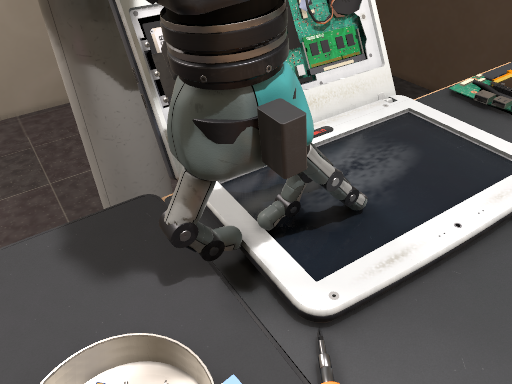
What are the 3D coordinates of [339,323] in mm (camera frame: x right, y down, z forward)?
(49, 77, 247)

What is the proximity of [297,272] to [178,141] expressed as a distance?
0.110m

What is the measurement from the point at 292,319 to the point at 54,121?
2.151 m

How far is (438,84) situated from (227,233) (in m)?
2.246

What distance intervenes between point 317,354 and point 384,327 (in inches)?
1.72

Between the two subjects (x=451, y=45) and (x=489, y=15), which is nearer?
(x=489, y=15)

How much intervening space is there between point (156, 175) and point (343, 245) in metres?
0.728

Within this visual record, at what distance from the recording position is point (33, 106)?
2173 millimetres

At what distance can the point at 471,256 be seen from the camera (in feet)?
0.938

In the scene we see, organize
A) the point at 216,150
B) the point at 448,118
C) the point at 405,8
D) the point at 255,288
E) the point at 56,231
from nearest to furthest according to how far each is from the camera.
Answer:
the point at 216,150, the point at 255,288, the point at 56,231, the point at 448,118, the point at 405,8

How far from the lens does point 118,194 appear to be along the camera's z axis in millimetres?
937

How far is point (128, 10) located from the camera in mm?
334

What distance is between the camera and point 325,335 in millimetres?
241

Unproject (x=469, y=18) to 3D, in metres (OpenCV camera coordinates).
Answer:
(0.986, -0.801, 1.952)

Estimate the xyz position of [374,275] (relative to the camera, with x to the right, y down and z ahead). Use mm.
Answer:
(72, 51, 257)

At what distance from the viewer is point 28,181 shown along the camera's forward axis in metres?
1.688

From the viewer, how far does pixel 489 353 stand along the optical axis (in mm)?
229

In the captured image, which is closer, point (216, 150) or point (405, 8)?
point (216, 150)

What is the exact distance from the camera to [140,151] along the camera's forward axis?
891 millimetres

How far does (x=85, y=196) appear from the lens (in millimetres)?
1599

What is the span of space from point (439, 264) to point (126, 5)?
0.301 meters

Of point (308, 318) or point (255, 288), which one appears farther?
point (255, 288)

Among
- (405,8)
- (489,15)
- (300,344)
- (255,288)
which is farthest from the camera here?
(405,8)
